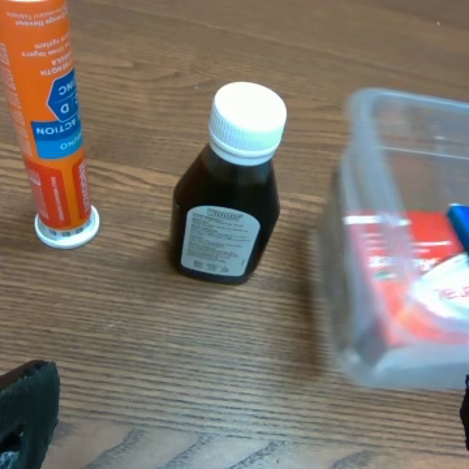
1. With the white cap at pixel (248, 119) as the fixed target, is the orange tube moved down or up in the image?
Down.
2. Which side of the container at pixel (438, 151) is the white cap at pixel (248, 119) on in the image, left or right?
Left.
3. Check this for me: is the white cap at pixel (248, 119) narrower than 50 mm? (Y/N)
Y.
